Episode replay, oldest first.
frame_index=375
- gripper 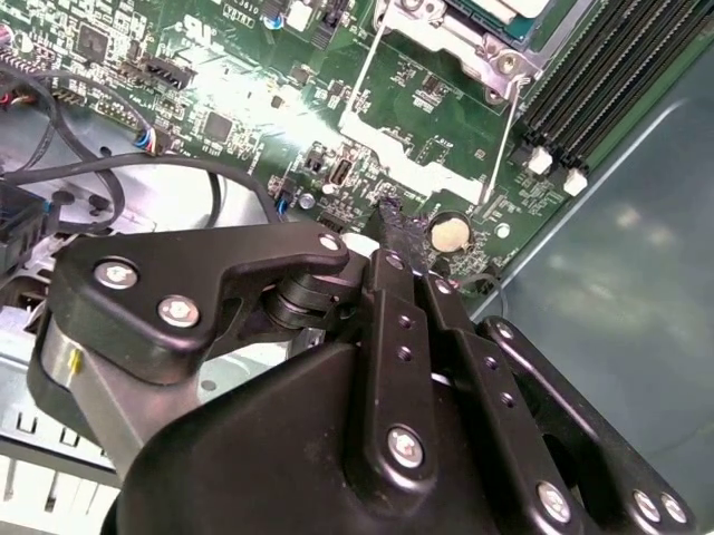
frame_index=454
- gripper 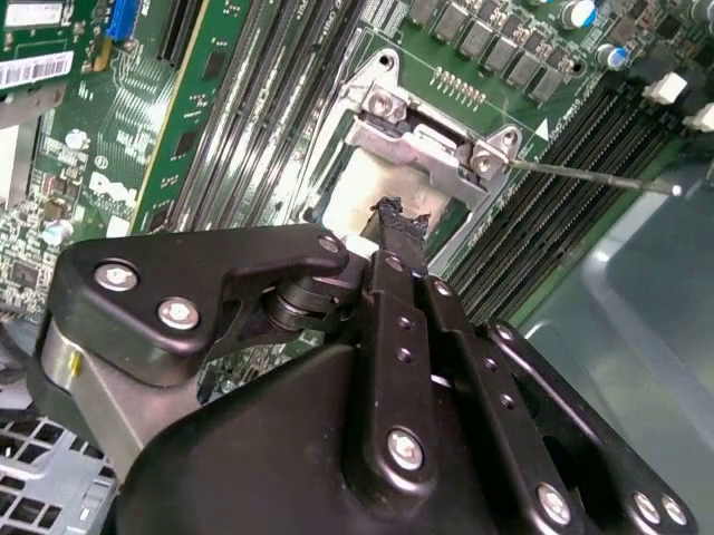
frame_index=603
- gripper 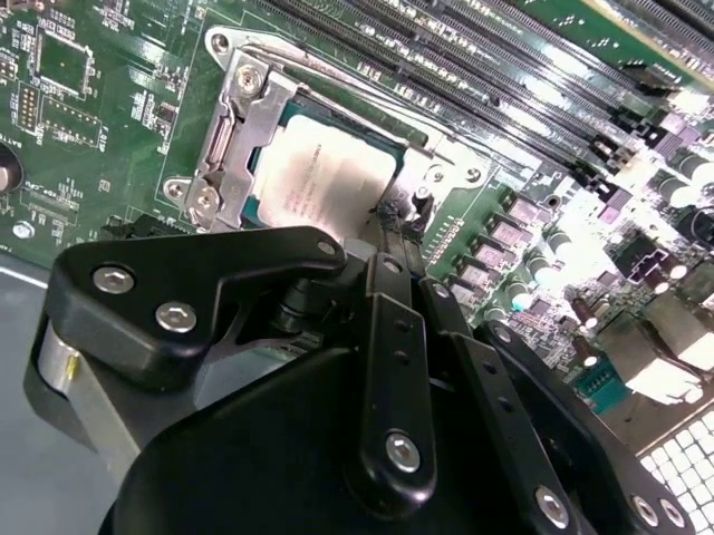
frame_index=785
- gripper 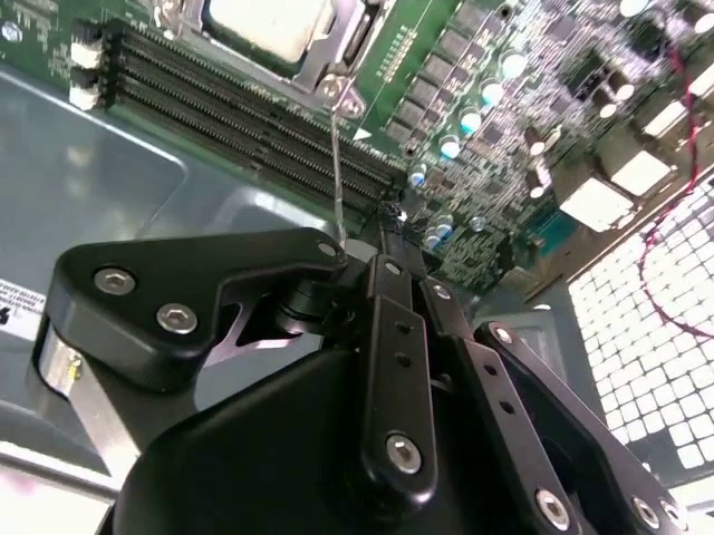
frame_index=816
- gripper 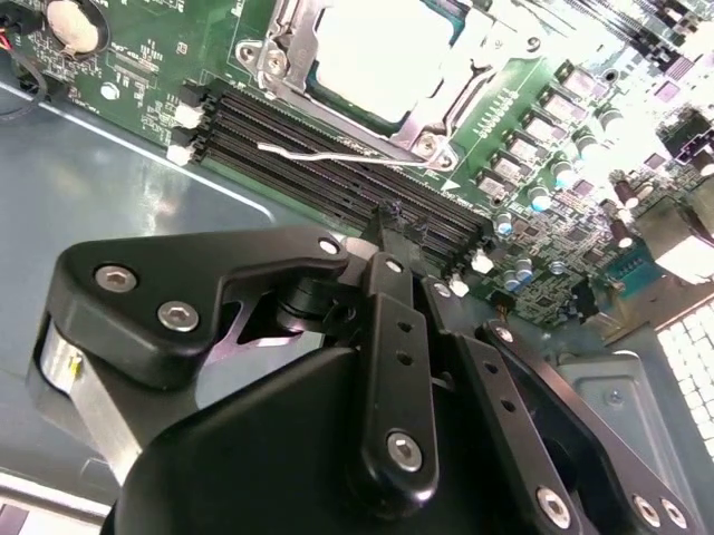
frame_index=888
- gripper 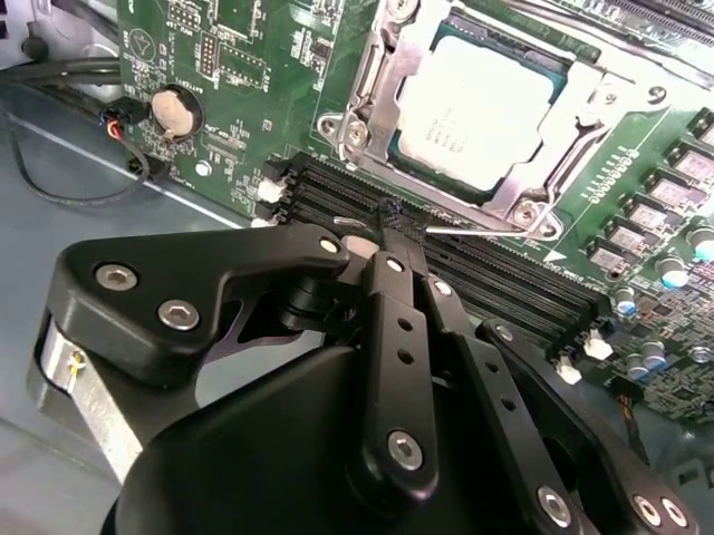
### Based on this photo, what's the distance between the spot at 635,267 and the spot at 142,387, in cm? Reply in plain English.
Looks like 17.2cm.

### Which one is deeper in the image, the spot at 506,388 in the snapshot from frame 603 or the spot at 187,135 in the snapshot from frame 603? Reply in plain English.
The spot at 187,135 in the snapshot from frame 603 is the more distant one.

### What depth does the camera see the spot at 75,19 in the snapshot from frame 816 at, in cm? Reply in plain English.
It's 17.2cm away.

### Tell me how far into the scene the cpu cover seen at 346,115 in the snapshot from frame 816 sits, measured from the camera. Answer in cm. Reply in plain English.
18.4cm, roughly.

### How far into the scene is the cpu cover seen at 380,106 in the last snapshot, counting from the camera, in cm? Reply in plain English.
15.5cm, roughly.

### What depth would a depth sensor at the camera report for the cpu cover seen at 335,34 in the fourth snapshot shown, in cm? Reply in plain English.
The camera is 16.8cm from the cpu cover seen at 335,34 in the fourth snapshot shown.

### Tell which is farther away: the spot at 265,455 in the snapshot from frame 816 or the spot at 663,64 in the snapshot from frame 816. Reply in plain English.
Farther: the spot at 663,64 in the snapshot from frame 816

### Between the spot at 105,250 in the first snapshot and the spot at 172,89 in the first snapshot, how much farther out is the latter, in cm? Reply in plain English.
Something like 11.9cm.

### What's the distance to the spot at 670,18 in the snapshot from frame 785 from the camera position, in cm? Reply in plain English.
Looks like 15.4cm.

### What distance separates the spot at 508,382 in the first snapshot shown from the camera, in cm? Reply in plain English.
Looks like 9.0cm.

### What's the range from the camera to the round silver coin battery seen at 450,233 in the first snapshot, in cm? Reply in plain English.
I'd say 22.3cm.

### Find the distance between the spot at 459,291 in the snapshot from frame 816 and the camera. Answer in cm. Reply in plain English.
It's about 22.3cm away.

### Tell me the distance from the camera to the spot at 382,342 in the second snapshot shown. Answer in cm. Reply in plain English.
Roughly 8.3cm from the viewpoint.

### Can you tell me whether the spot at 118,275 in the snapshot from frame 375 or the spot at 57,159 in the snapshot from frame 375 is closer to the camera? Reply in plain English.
That's the spot at 118,275 in the snapshot from frame 375.

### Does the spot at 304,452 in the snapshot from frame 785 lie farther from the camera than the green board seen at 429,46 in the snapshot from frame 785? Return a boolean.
false

